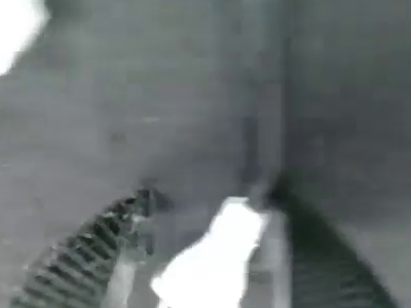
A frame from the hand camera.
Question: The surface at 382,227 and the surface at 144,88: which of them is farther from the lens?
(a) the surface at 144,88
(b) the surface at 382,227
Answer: (b) the surface at 382,227

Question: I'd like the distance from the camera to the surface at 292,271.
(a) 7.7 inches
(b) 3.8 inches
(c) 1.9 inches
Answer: (b) 3.8 inches

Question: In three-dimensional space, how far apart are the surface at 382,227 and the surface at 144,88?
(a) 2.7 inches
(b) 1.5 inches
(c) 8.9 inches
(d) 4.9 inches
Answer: (a) 2.7 inches

